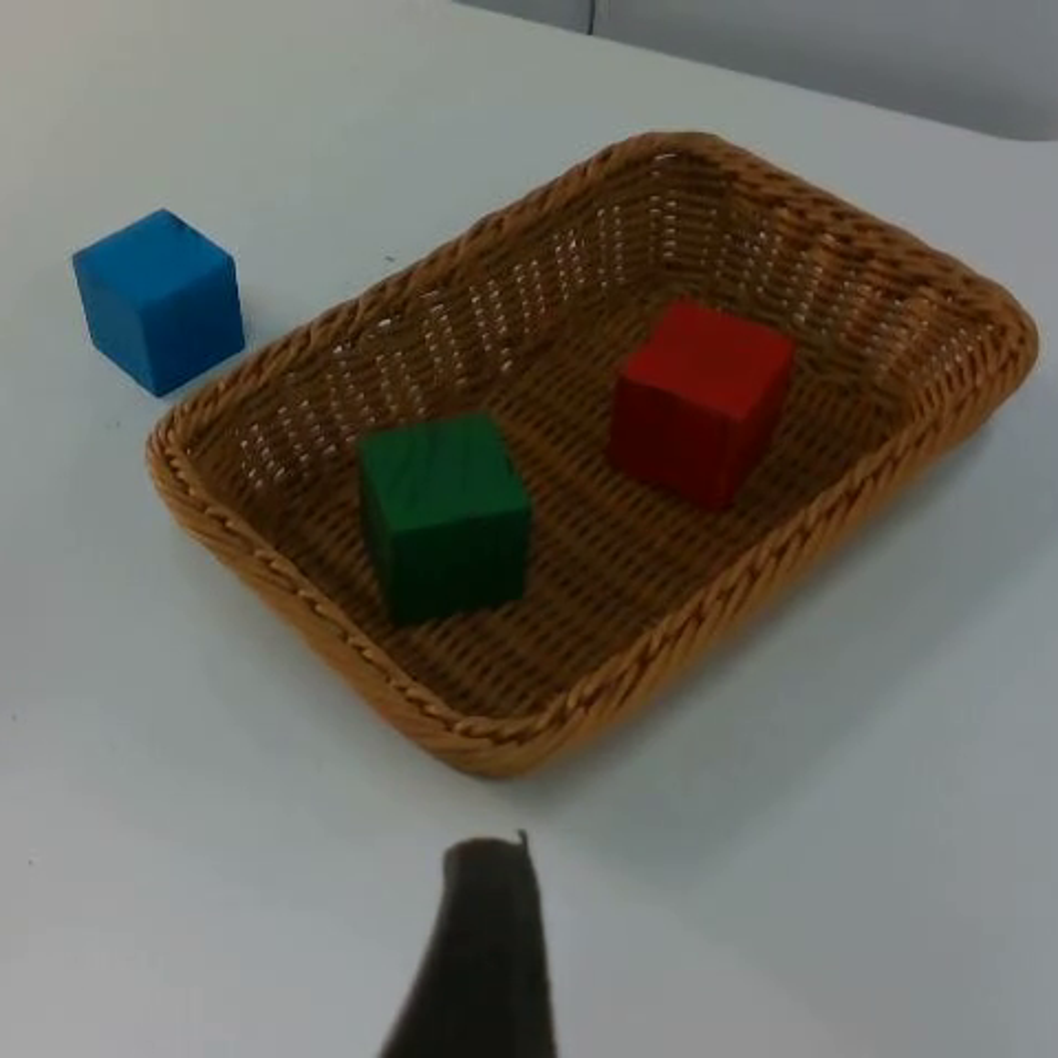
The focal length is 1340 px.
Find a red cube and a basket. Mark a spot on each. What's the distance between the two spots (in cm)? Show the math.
Red cube: at (702, 391), depth ≈ 48.0 cm
Basket: at (516, 320), depth ≈ 56.1 cm
Gap across the image ≈ 7.0 cm
Depth gap = 56.1 - 48.0 = 8.1 cm
Distance = √(gap across the image² + depth gap²) = √(7.0² + 8.1²) = 10.7 cm
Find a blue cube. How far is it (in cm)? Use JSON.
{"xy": [157, 287], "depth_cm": 54.9}
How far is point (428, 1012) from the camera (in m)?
0.087
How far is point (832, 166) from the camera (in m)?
0.674
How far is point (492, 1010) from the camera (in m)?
0.086
